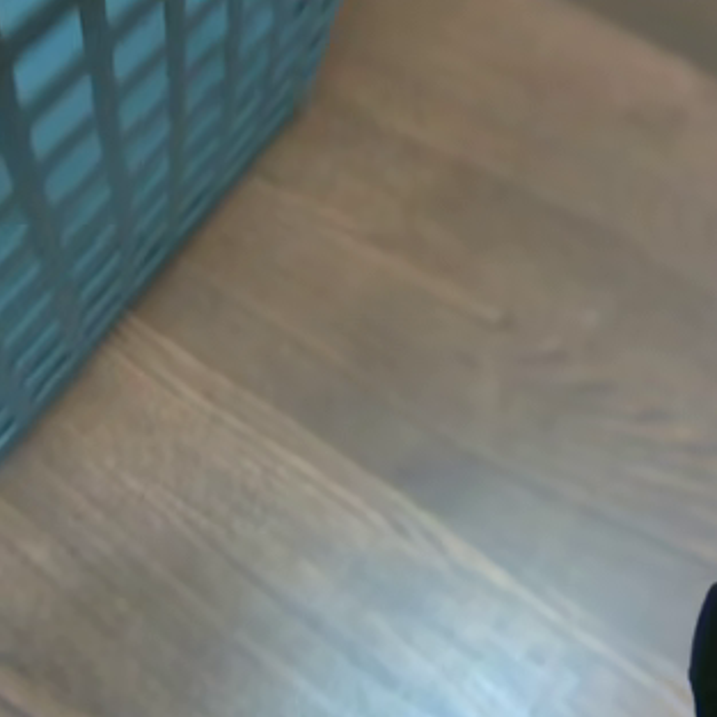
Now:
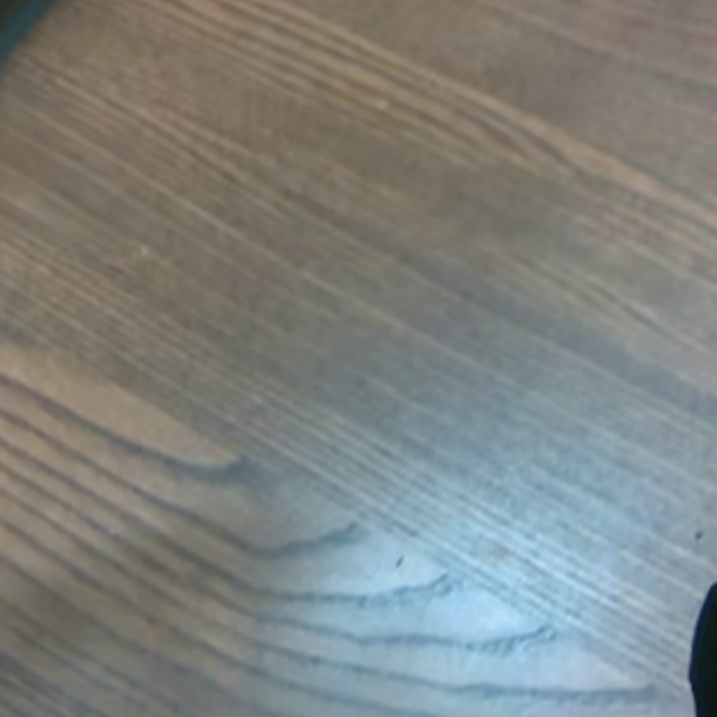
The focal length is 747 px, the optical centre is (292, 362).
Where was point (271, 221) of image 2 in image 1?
[218, 586]
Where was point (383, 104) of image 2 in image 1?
[314, 491]
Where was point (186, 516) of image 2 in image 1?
out of view
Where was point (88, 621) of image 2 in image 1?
out of view
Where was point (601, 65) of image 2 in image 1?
[483, 469]
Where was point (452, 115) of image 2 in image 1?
[364, 505]
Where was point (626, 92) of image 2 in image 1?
[498, 494]
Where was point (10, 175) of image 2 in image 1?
[28, 528]
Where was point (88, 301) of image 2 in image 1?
[75, 643]
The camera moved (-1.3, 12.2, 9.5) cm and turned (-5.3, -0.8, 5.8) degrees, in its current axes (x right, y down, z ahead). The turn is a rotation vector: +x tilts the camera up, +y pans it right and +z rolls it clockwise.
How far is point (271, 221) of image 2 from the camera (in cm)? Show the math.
Match in image 1: (218, 586)
Lens distortion: small
Corrected for the turn = (218, 586) rotated by (5.3, 0.8, -5.8) degrees = (249, 518)
Shift in y = 518 - 221 = 297 px
Pixels from centre = 518 - 362 = 156 px
Depth = (focal length * move down - pixels from centre * move ahead) / shift = (747 * 12.2 - 156 * 9.5) / 297 = (9113.4 - 1482) / 297 = 7631.4 / 297 = 25.7 cm
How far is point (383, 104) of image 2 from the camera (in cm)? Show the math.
Match in image 1: (314, 491)
Lens distortion: small
Corrected for the turn = (314, 491) rotated by (5.3, 0.8, -5.8) degrees = (333, 418)
Shift in y = 418 - 104 = 314 px
Pixels from centre = 418 - 362 = 56 px
Depth = (focal length * move down - pixels from centre * move ahead) / shift = (747 * 12.2 - 56 * 9.5) / 314 = (9113.4 - 532) / 314 = 8581.4 / 314 = 27.3 cm
